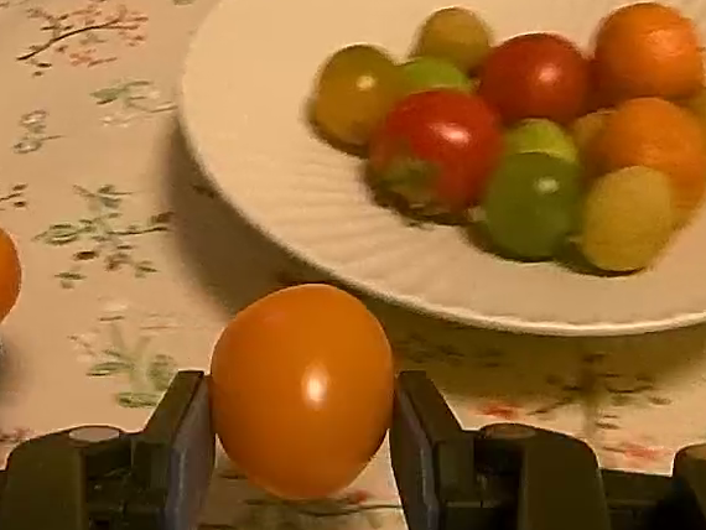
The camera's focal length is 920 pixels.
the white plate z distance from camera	294 millimeters
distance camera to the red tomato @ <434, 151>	246 millimeters
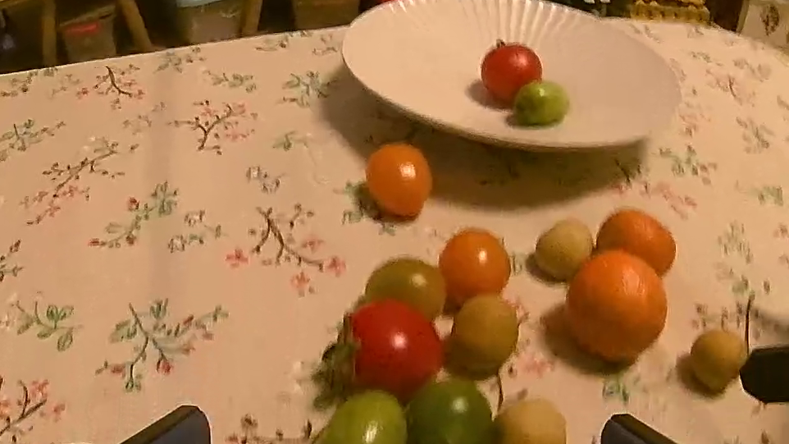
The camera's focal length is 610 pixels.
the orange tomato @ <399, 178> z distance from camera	286 millimeters
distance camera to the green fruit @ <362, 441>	186 millimeters
